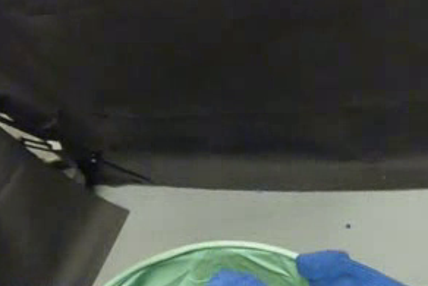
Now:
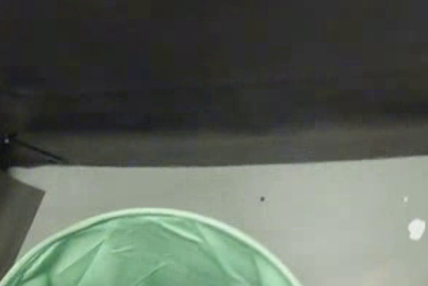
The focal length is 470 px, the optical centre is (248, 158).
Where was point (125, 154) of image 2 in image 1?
[213, 177]
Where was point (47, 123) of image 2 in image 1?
[134, 144]
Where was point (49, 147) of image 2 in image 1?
[135, 167]
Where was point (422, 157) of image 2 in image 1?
out of view
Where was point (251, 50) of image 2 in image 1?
[342, 75]
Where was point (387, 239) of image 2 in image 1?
out of view
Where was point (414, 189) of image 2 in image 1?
out of view
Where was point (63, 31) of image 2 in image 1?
[152, 54]
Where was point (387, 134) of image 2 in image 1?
out of view
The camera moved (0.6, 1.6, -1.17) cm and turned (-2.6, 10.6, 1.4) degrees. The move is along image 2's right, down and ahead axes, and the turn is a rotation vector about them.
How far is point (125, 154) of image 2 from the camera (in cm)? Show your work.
In image 1: (213, 177)
Lens distortion: small
With the camera's turn undone = (213, 177) rotated by (2.6, -10.6, -1.4) degrees = (124, 158)
Disparity in y = 158 - 154 = 4 px, too small to triangulate
Depth: about 113.2 cm
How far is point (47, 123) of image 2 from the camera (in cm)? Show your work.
In image 1: (134, 144)
Lens distortion: too large to triangulate
Depth: about 99.7 cm
